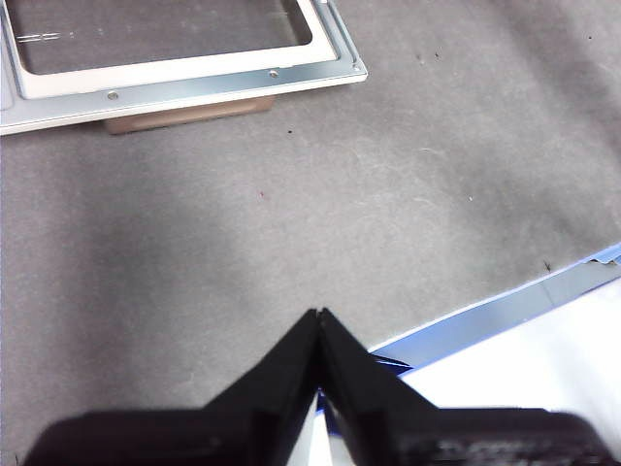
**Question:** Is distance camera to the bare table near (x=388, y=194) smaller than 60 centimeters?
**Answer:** yes

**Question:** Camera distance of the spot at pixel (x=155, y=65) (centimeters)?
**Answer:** 32.6 centimeters

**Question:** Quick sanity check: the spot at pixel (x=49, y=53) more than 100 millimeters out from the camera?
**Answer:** yes

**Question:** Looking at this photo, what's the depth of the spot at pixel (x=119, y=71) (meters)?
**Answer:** 0.316 meters

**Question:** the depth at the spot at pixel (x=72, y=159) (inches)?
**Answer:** 12.9 inches

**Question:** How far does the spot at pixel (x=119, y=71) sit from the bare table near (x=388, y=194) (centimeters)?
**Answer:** 23.4 centimeters

